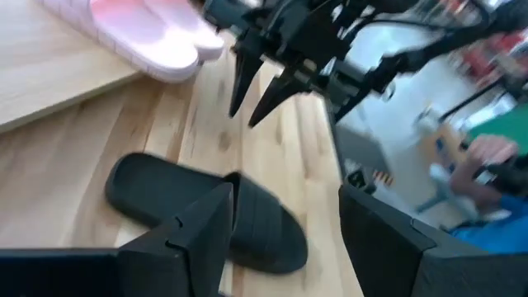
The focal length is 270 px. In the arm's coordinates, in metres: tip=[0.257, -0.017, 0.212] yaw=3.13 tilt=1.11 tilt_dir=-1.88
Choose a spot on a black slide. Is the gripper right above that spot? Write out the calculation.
Black slide: at (165, 188)
Where the gripper would land: (161, 296)
Offset right in the picture ≈ -0.026 m
Offset up in the picture ≈ 0.104 m
Picture right, in the arm's axes = (cos(yaw), sin(yaw)) = (cos(3.13), sin(3.13)) = (-1.000, 0.012)
Picture up, in the arm's axes = (-sin(yaw), cos(yaw)) = (-0.012, -1.000)
Move = offset right * picture right + offset up * picture up = -0.026 * (-1.000, 0.012) + 0.104 * (-0.012, -1.000) = (0.025, -0.104) m
Target = tip + move = (0.257, -0.017) + (0.025, -0.104) = (0.282, -0.121) m
Distance to move = sqrt(0.025^2 + (-0.104)^2) = 0.107 m
Lined up (within 0.02 m)? 0.107 >= 0.02, so no
